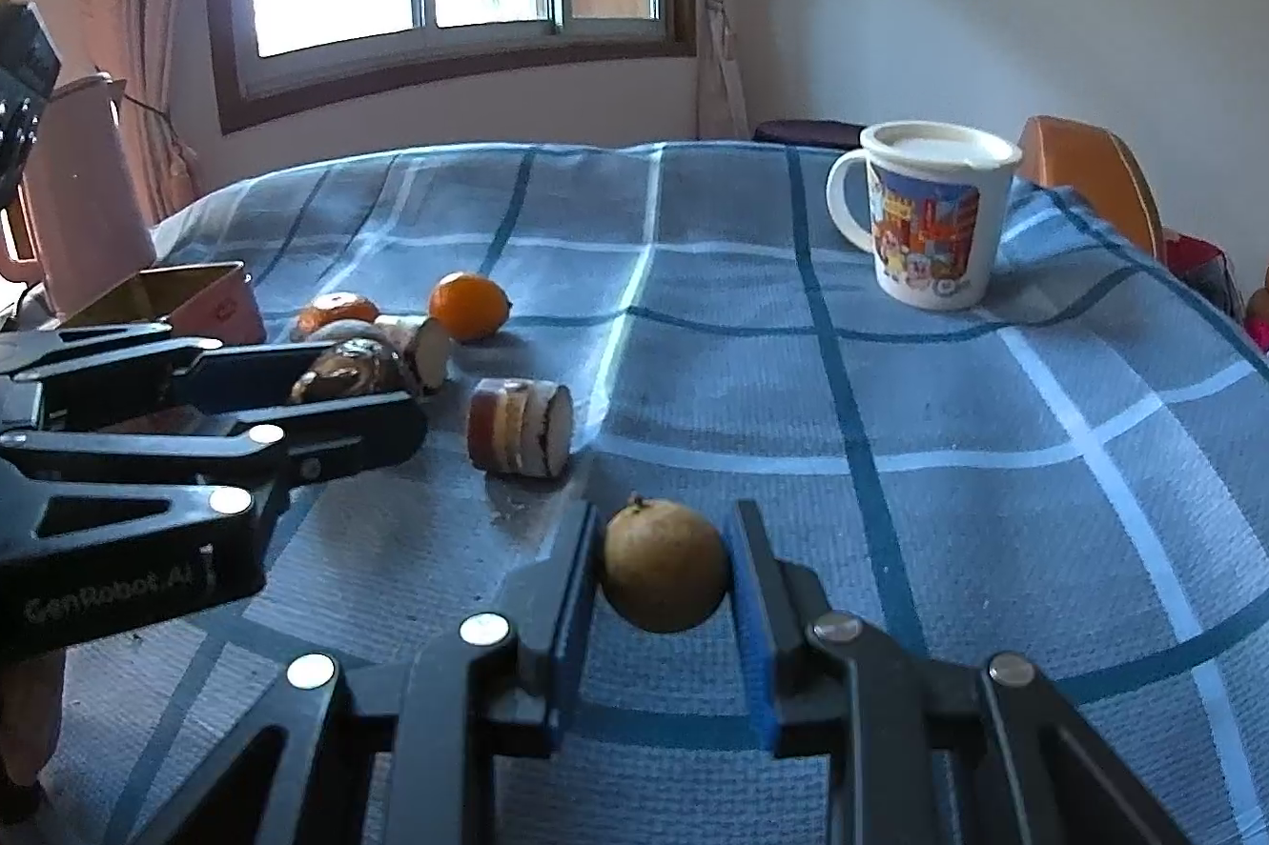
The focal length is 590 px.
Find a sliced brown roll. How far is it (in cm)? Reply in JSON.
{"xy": [521, 429], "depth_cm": 19.0}
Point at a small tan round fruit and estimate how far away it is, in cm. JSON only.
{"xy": [666, 562], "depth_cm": 10.1}
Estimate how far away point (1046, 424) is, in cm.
21.4
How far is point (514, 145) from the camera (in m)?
0.458
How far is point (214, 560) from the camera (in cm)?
7.2
